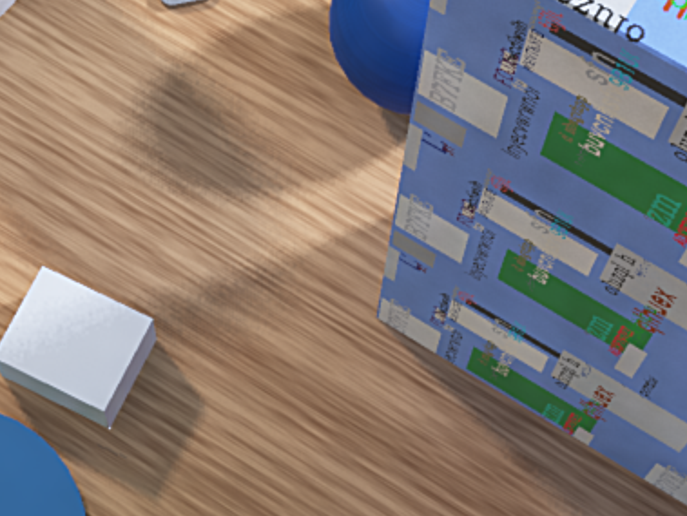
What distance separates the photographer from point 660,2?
44.3 centimetres

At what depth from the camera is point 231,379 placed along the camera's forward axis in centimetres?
72.3

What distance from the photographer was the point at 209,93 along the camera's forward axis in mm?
755

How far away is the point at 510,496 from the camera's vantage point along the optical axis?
28.10 inches

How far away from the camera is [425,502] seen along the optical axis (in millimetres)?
712

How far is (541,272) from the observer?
596 millimetres
